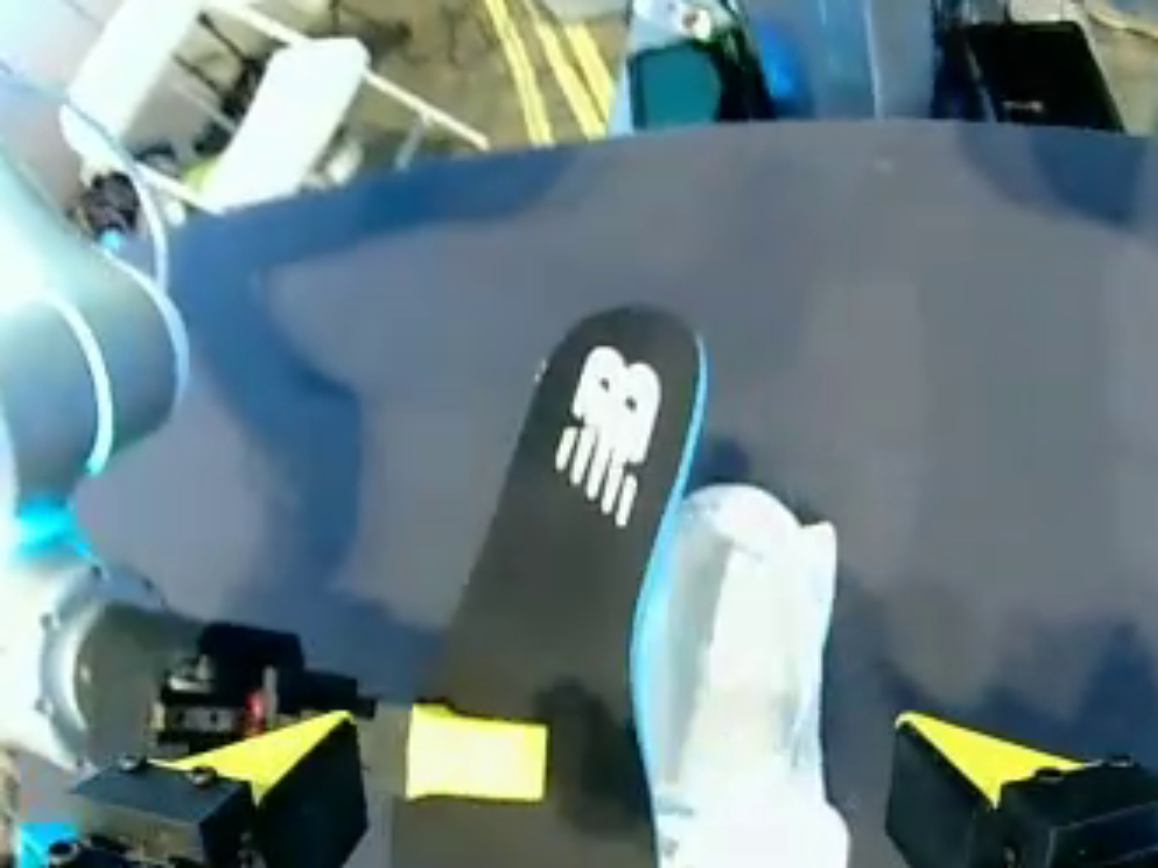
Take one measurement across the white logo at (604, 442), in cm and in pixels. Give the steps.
Actual size: about 4.7 cm
Edge pixels: (589, 496), (627, 362)
Apparent size = sqrt((627 - 589)^2 + (496 - 362)^2) = 139 px
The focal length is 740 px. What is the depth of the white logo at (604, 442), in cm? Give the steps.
Depth = focal length * actual size / apparent size = 740 * 4.7 / 139 = 25.0 cm
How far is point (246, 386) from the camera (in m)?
0.61
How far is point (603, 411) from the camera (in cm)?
24.4
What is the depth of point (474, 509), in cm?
49.5
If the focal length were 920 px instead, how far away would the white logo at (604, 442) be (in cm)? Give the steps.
Depth = focal length * actual size / apparent size = 920 * 4.7 / 139 = 31.1 cm
